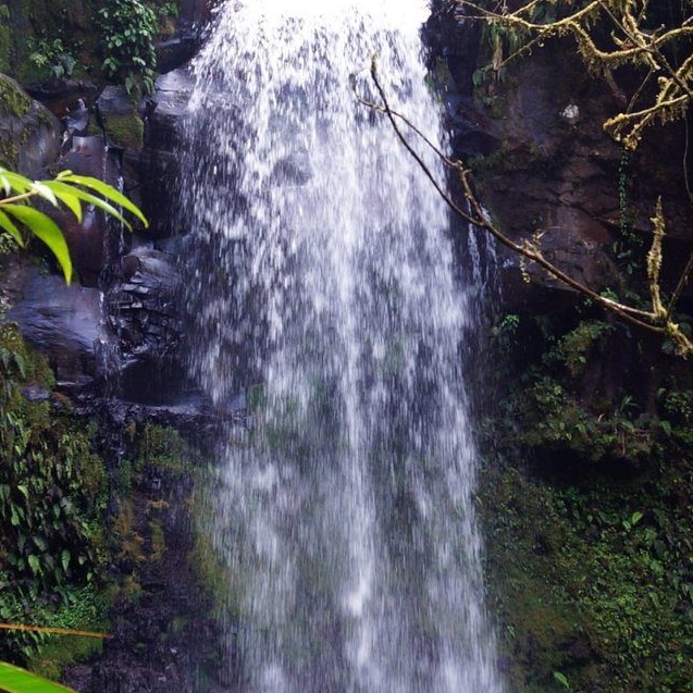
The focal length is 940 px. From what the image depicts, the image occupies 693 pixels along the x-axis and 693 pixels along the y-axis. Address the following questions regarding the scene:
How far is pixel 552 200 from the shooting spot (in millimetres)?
9781

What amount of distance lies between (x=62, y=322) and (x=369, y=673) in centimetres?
415

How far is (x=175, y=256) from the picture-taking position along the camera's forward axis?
9596mm

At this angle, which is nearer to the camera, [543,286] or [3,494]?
[3,494]

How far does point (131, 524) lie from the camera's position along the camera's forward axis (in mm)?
8180

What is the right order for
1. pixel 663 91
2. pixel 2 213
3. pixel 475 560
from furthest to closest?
pixel 475 560 → pixel 663 91 → pixel 2 213

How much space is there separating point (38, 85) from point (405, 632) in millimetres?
6538

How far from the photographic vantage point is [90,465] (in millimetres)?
8194

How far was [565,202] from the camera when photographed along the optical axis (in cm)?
977

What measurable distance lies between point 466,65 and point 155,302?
4.16 metres

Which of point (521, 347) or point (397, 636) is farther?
point (521, 347)

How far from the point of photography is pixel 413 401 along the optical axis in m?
9.41

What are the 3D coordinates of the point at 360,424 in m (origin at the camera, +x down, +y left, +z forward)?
(0.77, -0.13, 9.22)

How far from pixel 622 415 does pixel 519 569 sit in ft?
6.24

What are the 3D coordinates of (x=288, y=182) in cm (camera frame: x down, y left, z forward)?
(-170, 61, 996)

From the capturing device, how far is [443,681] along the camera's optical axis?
8143mm

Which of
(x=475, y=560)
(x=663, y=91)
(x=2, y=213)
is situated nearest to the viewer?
(x=2, y=213)

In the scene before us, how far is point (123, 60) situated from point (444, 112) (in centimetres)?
341

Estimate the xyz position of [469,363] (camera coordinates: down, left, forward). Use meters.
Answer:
(0.19, -1.24, 9.69)

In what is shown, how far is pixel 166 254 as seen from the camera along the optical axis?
9.58 metres

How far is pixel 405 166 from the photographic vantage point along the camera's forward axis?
400 inches

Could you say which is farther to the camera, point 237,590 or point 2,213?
point 237,590

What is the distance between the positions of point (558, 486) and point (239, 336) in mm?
3556
